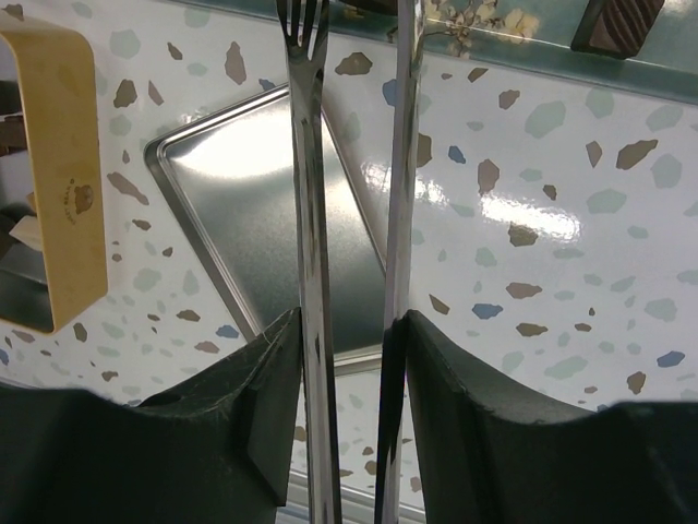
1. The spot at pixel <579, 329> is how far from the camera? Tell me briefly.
The depth is 27.3cm.
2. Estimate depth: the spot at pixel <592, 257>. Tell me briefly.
Somewhere near 24.9cm.
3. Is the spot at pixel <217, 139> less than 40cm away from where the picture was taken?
Yes.
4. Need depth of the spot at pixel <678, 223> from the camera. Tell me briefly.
Roughly 23.2cm.
